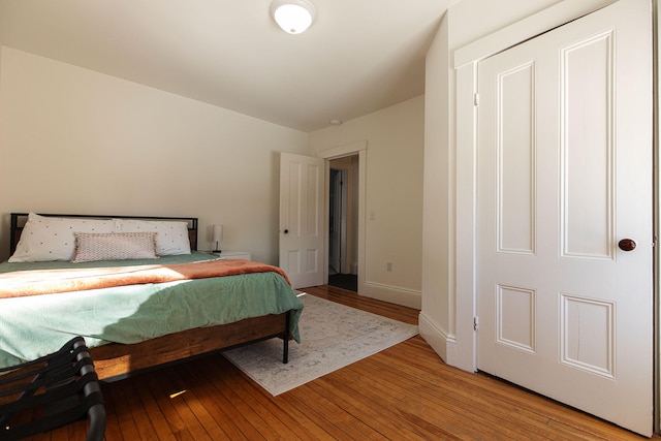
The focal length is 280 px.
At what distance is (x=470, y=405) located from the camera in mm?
1578

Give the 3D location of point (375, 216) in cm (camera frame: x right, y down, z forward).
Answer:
(63, -6, 395)

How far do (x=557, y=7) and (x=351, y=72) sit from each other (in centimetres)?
172

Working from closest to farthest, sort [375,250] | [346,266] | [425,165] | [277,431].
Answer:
[277,431]
[425,165]
[375,250]
[346,266]

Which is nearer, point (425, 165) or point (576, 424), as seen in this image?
point (576, 424)

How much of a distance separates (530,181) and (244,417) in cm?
210

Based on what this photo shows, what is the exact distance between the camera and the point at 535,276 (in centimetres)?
169

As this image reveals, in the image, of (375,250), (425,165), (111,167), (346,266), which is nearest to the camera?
(425,165)

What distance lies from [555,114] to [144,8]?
9.37ft

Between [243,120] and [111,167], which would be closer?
[111,167]

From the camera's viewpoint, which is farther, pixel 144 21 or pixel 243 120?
pixel 243 120

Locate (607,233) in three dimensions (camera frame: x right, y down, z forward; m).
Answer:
(1.43, 0.07, 1.46)

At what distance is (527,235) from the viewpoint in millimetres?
1731

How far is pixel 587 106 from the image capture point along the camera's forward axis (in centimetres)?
153

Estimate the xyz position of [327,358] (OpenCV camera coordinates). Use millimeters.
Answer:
(-19, 1026, 2100)

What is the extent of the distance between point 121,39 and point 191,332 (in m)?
2.54

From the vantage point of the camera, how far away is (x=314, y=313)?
10.3 feet

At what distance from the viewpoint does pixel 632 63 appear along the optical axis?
4.60 ft

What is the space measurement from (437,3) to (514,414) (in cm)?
266

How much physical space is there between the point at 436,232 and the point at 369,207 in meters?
1.78

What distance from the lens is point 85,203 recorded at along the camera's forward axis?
294cm

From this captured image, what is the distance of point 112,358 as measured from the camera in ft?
4.46

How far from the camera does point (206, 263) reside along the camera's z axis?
209 cm
